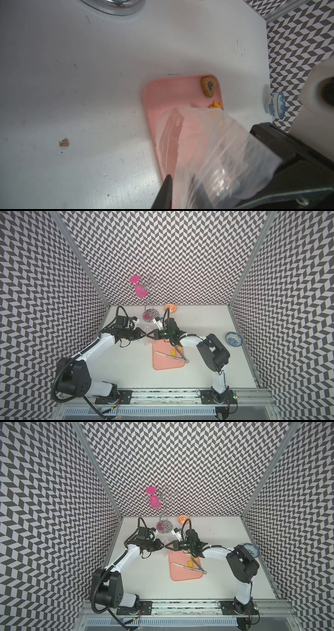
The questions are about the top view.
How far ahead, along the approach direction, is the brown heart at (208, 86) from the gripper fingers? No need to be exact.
Something like 10 inches.
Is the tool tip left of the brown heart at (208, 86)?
Yes
